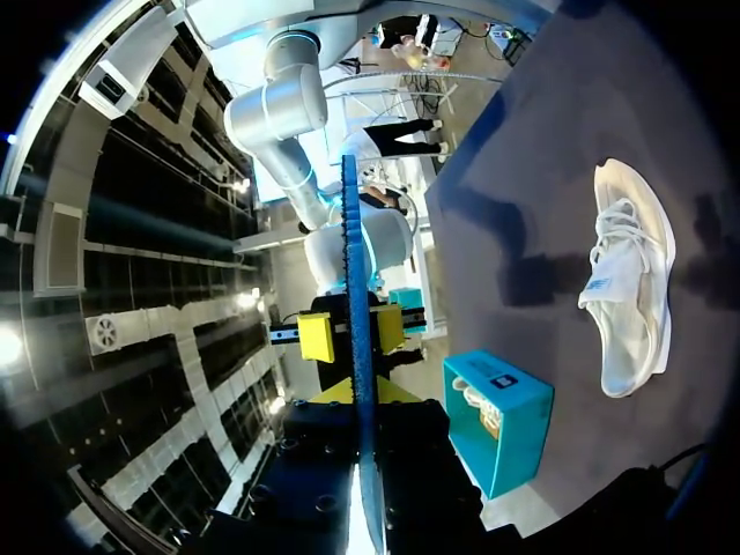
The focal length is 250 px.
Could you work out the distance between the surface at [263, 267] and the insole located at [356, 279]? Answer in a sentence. Between the surface at [263, 267] and the insole located at [356, 279], the distance is 794.9 cm.
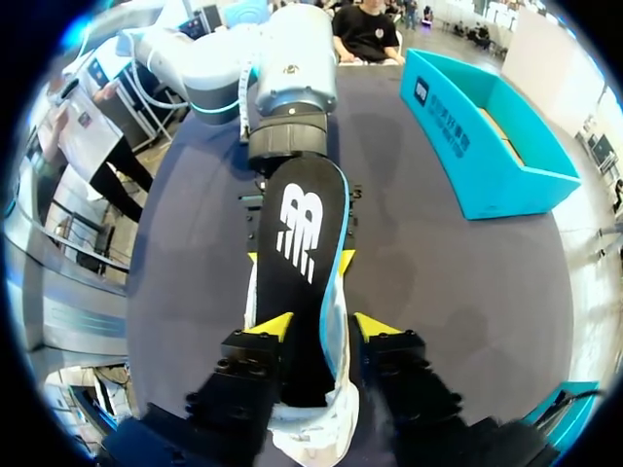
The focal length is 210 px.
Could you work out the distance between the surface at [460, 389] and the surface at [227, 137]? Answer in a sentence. Between the surface at [460, 389] and the surface at [227, 137], the distance is 63.1 cm.
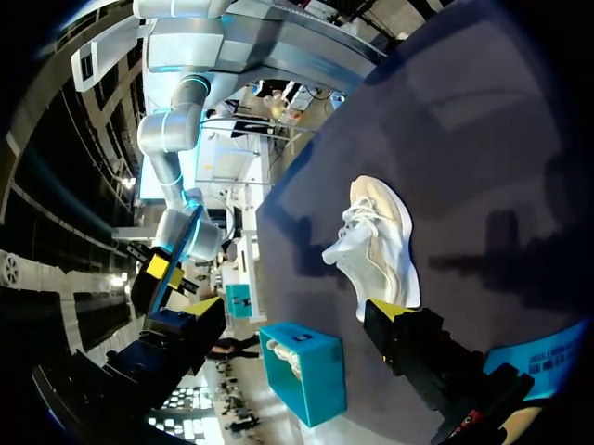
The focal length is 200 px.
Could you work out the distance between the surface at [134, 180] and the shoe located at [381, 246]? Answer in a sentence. Between the surface at [134, 180] and the shoe located at [381, 246], the distance is 836.0 cm.
